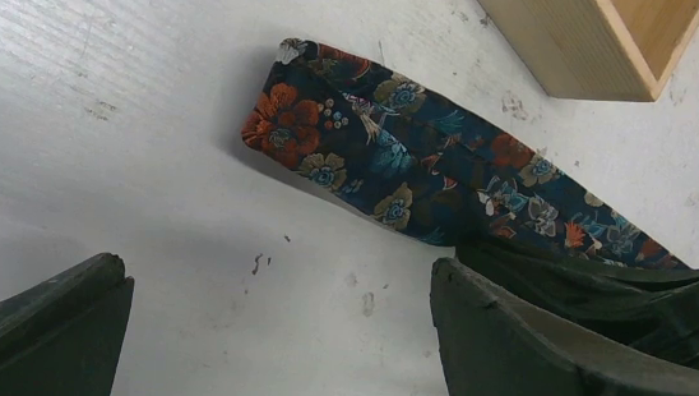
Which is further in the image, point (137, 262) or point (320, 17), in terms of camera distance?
point (320, 17)

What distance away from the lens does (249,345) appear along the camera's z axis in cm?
22.3

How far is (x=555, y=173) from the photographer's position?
29.8cm

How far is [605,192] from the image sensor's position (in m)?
0.347

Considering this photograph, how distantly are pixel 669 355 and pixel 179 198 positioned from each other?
0.527 feet

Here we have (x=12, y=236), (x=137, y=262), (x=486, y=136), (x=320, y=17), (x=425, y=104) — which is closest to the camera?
(x=12, y=236)

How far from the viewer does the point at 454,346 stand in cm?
12.8

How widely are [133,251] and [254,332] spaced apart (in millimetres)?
63

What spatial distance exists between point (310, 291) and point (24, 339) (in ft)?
0.500

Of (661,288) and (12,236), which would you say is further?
(661,288)

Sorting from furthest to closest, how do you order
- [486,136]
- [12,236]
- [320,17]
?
[486,136] → [320,17] → [12,236]

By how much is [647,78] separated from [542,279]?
0.101 metres

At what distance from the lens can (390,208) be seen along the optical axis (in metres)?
0.237

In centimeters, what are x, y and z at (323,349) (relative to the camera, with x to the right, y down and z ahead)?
(-1.2, 6.8, 24.6)

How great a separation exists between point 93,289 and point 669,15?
0.907 ft

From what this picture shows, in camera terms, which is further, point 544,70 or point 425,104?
point 544,70

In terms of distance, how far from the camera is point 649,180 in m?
0.374

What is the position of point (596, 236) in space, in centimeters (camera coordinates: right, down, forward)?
(14.0, 2.2, 32.9)

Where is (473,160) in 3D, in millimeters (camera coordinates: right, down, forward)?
(56, -17, 260)

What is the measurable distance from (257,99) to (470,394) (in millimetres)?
131

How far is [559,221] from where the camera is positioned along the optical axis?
12.18 inches

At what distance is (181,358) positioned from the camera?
207mm

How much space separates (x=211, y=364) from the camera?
0.704ft
